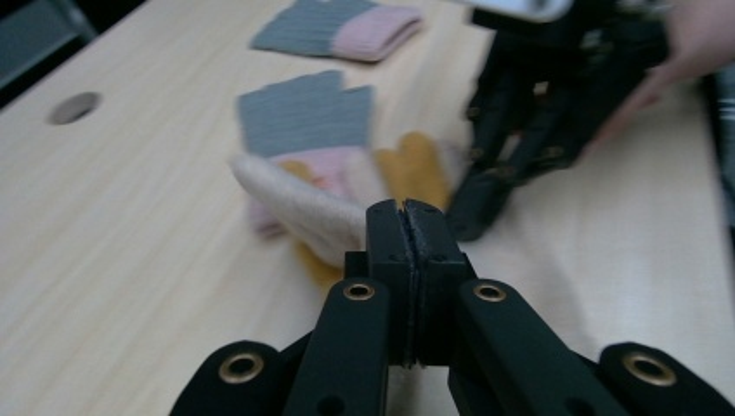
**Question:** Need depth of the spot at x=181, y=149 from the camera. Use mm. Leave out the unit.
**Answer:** 303

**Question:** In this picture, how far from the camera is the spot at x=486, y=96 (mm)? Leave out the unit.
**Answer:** 198

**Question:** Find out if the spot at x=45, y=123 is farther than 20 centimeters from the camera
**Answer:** Yes

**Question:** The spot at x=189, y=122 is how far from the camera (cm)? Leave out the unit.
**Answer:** 32.3

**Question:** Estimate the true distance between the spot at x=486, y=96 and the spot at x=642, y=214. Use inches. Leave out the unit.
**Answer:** 4.5

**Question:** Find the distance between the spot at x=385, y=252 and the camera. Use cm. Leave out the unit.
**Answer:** 8.4

